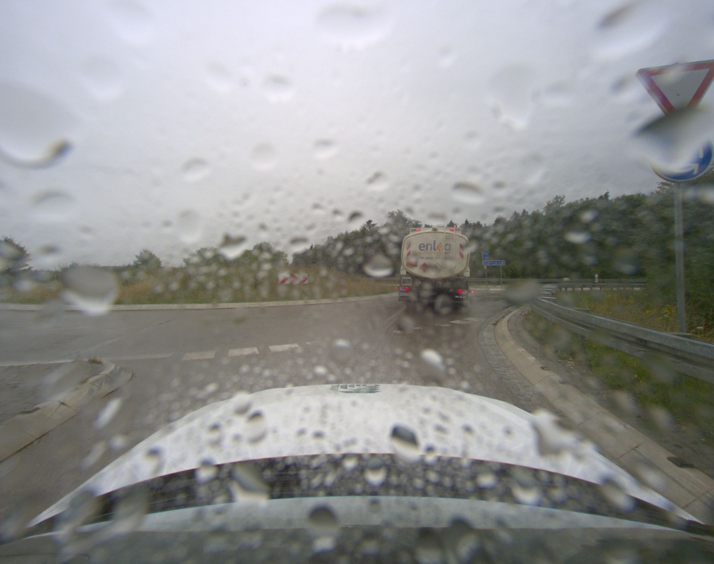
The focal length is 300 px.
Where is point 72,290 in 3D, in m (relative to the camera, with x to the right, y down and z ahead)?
(-15.31, 0.45, 15.96)

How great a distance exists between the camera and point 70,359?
4.52m

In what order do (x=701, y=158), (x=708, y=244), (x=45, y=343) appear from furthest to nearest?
(x=708, y=244), (x=45, y=343), (x=701, y=158)

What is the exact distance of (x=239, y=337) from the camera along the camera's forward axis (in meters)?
14.5

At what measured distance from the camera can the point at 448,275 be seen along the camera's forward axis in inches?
424

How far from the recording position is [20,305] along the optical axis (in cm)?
1173

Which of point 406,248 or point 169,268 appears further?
point 169,268

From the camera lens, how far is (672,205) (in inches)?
537

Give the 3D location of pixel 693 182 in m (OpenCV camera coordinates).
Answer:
(14.50, -4.23, 13.20)

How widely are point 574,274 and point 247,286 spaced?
4319 cm

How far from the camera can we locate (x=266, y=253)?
15016mm

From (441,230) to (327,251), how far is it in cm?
676

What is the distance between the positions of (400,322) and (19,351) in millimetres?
9623

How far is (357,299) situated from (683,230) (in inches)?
567

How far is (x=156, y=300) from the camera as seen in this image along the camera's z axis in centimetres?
1322

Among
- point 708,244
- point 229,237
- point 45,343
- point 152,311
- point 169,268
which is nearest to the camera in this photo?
point 45,343

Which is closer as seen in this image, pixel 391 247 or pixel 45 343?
pixel 45 343

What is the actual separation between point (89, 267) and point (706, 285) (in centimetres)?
5626

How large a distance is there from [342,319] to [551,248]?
3694 centimetres

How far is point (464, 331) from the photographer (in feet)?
24.4

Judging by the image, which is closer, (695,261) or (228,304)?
(695,261)

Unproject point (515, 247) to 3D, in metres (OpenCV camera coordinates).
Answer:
(22.41, -4.80, 43.39)

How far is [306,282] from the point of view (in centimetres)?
1572
